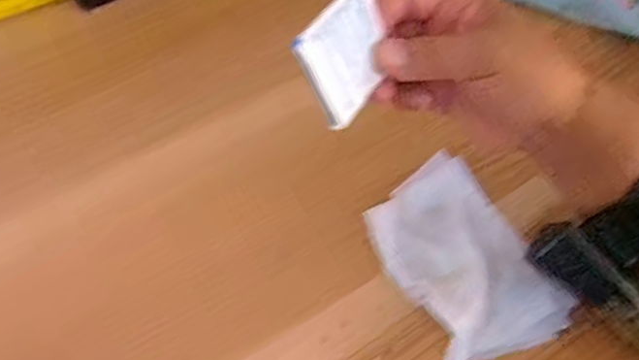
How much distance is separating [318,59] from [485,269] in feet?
0.579

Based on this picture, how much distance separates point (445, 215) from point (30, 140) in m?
0.387

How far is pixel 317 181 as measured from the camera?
48.0cm

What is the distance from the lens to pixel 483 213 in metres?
0.400

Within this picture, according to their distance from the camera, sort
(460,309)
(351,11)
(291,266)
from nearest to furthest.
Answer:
(351,11) < (460,309) < (291,266)

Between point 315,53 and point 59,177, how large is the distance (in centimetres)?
40.0

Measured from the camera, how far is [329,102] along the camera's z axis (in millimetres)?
288

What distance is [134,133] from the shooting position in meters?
0.607

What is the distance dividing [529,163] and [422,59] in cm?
10.1

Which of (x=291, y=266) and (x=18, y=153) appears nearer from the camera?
(x=291, y=266)

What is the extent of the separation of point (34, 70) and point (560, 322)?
48.3 centimetres

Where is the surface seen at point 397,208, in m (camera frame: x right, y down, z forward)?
(0.053, 0.019, 0.403)

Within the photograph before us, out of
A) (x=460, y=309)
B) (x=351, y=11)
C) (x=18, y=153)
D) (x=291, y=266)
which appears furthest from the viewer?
(x=18, y=153)

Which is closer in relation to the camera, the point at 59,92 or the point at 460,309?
the point at 460,309

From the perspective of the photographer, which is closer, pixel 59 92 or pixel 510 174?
pixel 510 174

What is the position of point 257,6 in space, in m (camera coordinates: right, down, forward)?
(-0.054, -0.160, 0.585)

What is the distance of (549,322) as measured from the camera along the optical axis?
35.3 centimetres

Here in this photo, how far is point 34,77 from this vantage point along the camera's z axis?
57.4cm

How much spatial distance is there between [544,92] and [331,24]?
0.133 metres

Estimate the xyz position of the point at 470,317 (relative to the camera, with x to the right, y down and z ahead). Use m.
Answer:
(0.088, 0.080, 0.343)

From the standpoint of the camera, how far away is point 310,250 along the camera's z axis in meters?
0.467

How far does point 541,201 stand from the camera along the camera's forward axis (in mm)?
362

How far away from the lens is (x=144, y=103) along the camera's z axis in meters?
0.600
